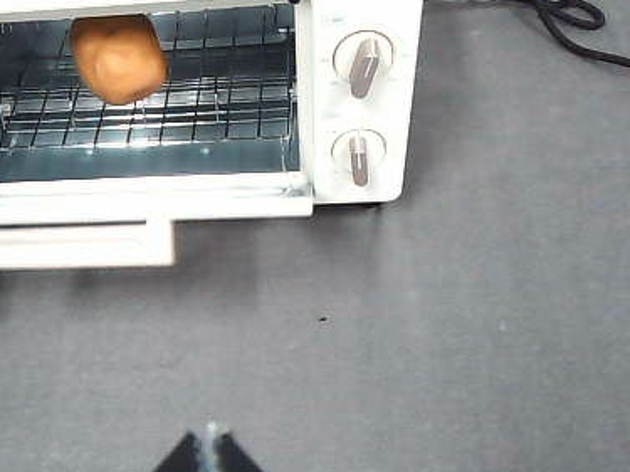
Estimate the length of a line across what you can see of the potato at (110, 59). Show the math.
Actual size ≈ 5.9 cm
Opposite edges: (74, 62), (163, 56)
Size in the image = √((163 − 74)² + (62 − 56)²) = 89 px
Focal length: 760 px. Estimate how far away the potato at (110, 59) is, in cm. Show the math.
Depth = focal length × actual size / size in the image = 760 × 5.9 / 89 = 50.4 cm
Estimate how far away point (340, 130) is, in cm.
50.8
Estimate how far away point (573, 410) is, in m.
0.477
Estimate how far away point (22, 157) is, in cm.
59.9
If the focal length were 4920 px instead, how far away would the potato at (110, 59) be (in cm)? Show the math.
Depth = focal length × actual size / size in the image = 4920 × 5.9 / 89 = 326.2 cm
